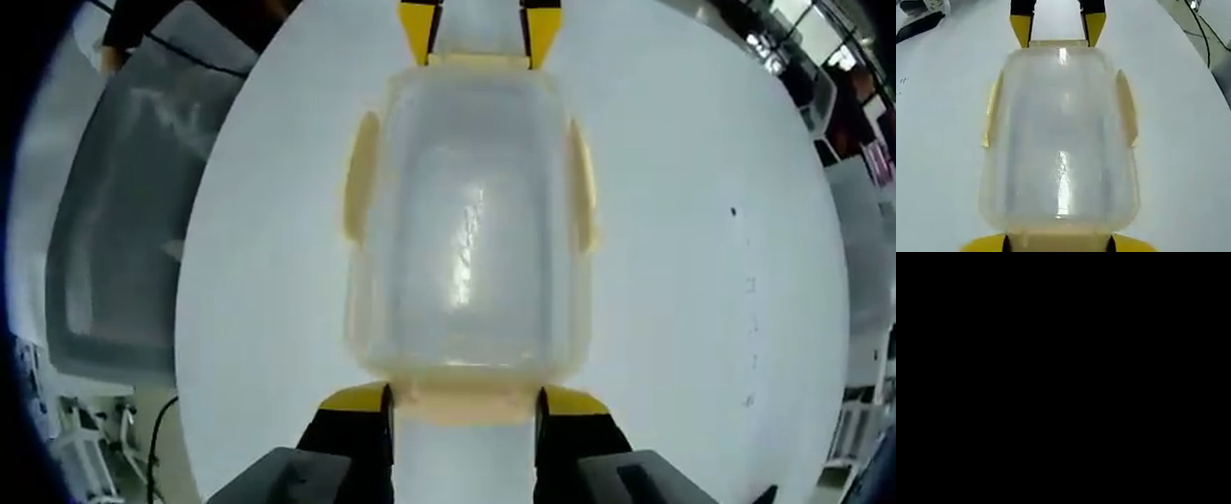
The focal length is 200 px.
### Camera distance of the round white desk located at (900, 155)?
It's 21.8 cm away.

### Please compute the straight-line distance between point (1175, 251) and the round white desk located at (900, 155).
That's roughly 36.9 cm.

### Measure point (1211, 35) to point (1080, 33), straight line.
Somewhere around 262.7 cm.

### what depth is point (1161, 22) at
It's roughly 39.0 cm from the lens.

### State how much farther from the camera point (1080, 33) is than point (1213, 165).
By about 13.6 cm.

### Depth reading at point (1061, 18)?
About 37.6 cm from the camera.

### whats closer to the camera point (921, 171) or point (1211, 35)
It looks like point (921, 171) is nearer.

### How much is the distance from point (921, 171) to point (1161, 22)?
I get 53.7 cm.

